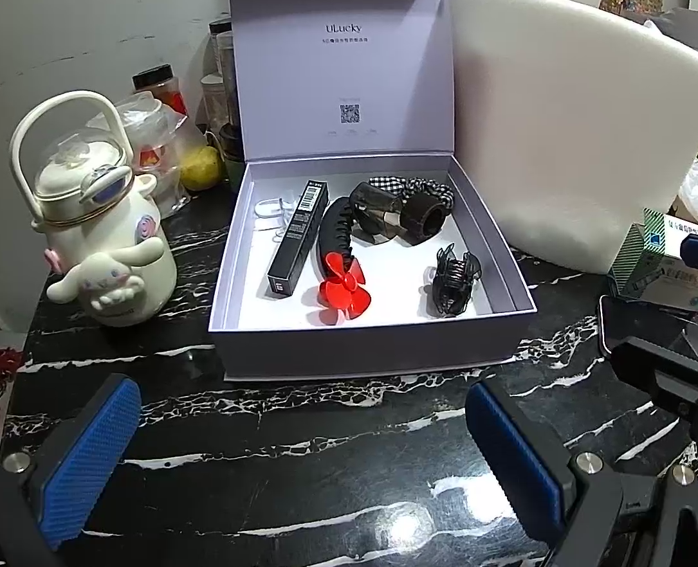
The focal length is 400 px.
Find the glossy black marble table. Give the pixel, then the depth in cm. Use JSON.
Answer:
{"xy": [301, 503], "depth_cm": 21.8}

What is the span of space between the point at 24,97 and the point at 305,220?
524 millimetres

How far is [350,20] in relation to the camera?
329 mm

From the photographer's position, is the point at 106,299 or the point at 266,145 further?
the point at 266,145

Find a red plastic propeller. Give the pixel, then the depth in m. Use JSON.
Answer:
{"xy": [343, 289], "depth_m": 0.308}

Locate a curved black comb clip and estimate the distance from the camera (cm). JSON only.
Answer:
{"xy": [333, 230], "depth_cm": 35.9}

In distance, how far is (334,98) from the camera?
36.6 centimetres

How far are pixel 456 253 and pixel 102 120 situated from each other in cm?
39.0

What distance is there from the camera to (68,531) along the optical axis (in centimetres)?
5.6

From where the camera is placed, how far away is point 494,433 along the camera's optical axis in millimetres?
95

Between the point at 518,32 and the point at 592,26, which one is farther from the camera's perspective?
the point at 518,32

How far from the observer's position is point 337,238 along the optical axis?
1.156 feet

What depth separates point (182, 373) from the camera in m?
0.282

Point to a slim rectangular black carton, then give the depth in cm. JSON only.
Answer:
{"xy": [297, 237], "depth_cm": 33.8}

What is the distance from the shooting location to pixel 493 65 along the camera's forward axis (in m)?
0.310

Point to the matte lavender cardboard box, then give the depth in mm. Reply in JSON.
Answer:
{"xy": [368, 337], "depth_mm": 253}

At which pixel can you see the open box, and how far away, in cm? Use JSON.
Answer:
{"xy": [368, 240], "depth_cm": 38.8}

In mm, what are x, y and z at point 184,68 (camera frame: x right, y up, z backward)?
(-236, 319, -484)

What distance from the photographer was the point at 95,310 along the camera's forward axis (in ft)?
0.843

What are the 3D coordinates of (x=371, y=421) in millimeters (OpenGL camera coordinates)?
(17, -95, -261)

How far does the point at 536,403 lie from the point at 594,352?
0.272 ft

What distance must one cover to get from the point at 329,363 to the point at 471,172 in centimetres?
25.6

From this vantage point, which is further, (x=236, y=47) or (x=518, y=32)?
(x=236, y=47)
